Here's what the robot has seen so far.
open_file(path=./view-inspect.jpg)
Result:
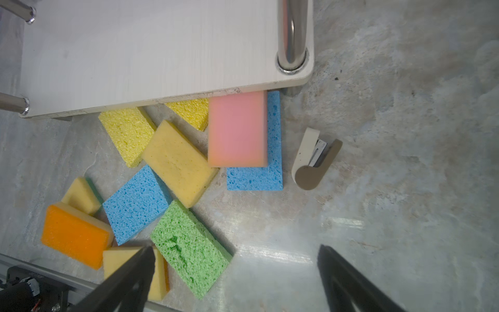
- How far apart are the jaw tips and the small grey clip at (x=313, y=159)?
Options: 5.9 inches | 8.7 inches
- 5.9 inches
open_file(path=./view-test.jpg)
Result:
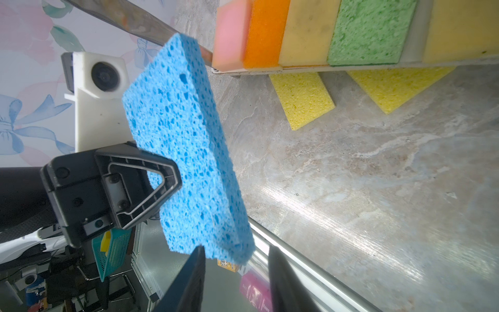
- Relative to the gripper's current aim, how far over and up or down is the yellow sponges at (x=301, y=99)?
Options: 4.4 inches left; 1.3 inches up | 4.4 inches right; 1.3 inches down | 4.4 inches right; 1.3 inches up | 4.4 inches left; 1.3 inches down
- 4.4 inches right; 1.3 inches up
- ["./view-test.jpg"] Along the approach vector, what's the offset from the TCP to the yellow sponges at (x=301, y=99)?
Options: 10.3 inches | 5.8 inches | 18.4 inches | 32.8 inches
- 10.3 inches
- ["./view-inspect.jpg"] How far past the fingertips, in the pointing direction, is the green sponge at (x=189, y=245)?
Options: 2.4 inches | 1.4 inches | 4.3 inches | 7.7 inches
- 4.3 inches
